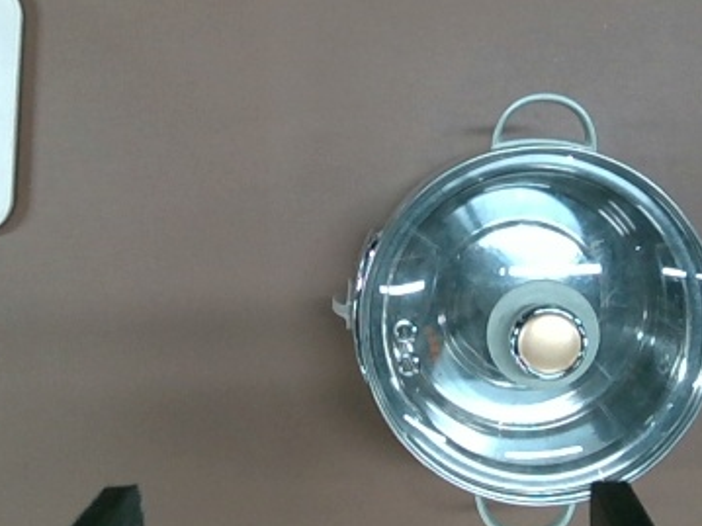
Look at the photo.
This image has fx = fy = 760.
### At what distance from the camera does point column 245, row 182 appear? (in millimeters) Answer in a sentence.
The z-distance from the camera to point column 245, row 182 is 643 millimeters.

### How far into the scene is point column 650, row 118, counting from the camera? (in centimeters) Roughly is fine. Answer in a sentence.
In this image, the depth of point column 650, row 118 is roughly 60 centimeters.

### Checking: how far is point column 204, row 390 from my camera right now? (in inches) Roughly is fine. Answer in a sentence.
Point column 204, row 390 appears at a camera distance of 26 inches.

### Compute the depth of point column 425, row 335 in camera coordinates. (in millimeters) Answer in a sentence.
Point column 425, row 335 sits 522 millimeters from the camera.

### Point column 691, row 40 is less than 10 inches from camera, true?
No.

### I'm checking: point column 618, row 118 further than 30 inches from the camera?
No.

